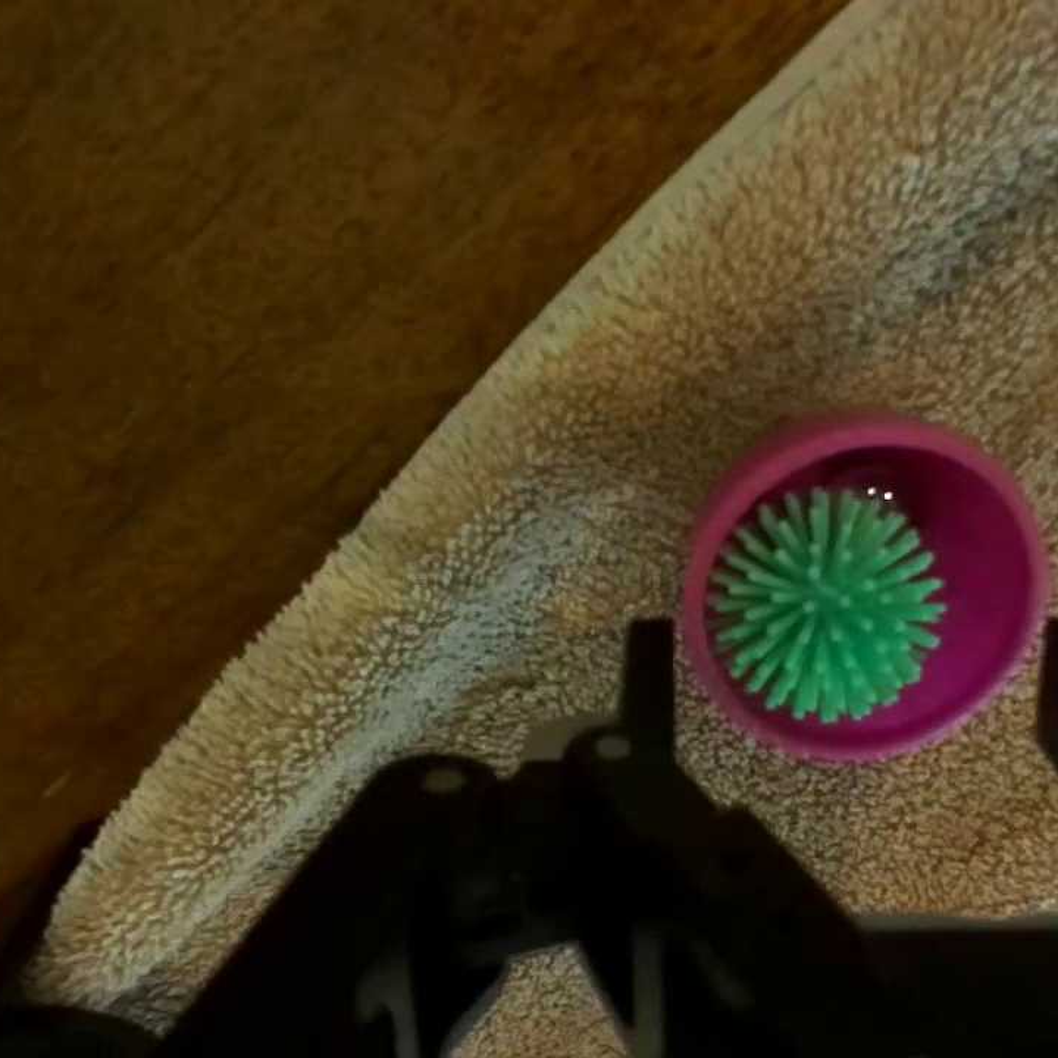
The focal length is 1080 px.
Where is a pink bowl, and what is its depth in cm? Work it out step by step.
Position in the image: (997, 581)
Opposite edges: (682, 588), (1049, 588)
Apparent span = 1049 - 682 = 367 px
Physical span ~ 5.9 cm
Depth = focal length * physical span / apparent span = 1080 * 5.9 / 367 = 17.4 cm
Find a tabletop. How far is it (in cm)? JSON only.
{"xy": [90, 368], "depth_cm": 18.5}
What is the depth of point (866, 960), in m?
0.082
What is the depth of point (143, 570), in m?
0.201
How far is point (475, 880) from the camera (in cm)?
11.1
